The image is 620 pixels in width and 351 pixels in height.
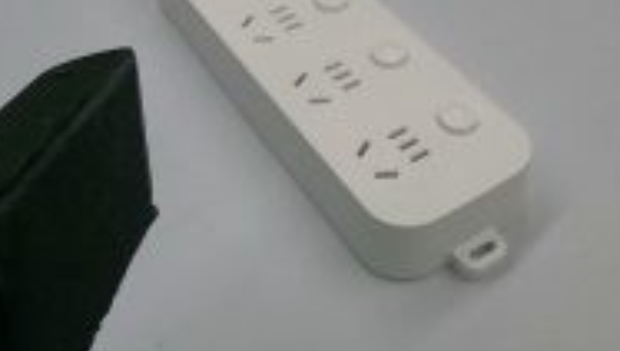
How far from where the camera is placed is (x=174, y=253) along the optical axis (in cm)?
26.5

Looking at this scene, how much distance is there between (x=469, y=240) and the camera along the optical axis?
0.249 meters

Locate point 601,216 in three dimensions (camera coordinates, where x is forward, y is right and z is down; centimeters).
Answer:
(26.5, 11.0, 1.6)

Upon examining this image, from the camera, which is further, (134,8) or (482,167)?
(134,8)

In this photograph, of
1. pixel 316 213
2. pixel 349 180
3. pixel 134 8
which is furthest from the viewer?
pixel 134 8

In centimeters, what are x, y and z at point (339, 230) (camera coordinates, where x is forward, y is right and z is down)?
(26.0, 1.1, 1.9)

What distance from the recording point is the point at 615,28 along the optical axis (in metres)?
0.333

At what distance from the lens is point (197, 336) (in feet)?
0.799

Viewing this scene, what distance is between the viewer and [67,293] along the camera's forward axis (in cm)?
8.5

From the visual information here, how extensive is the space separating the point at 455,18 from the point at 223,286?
175 millimetres

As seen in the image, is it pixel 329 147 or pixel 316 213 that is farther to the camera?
pixel 316 213

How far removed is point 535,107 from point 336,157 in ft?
0.346

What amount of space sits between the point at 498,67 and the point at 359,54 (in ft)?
0.249

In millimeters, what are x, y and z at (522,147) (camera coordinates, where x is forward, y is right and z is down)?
(247, 74, -10)

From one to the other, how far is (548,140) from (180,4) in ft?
0.557

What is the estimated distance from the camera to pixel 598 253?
0.834 ft

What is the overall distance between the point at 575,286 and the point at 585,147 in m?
0.067

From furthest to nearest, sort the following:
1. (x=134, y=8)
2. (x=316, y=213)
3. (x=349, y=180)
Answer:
1. (x=134, y=8)
2. (x=316, y=213)
3. (x=349, y=180)

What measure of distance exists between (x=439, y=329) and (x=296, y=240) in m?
0.060

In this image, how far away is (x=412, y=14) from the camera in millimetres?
345

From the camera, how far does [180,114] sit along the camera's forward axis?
308 millimetres

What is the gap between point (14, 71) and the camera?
0.331 meters
